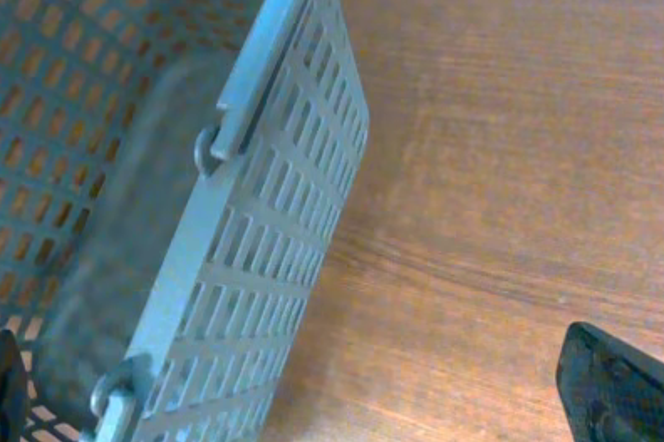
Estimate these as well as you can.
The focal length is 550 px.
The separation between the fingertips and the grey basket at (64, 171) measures forty-four centimetres.
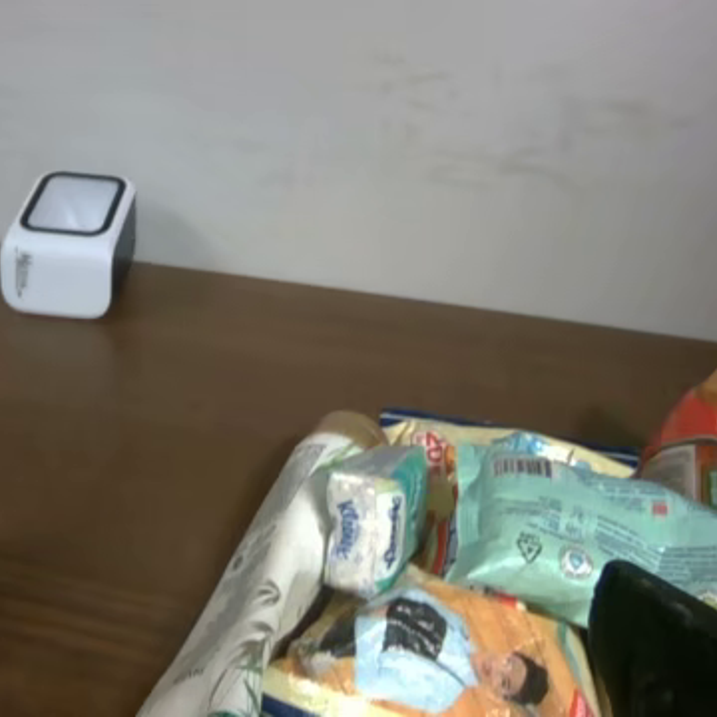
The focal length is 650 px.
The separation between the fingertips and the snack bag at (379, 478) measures eighteen centimetres.
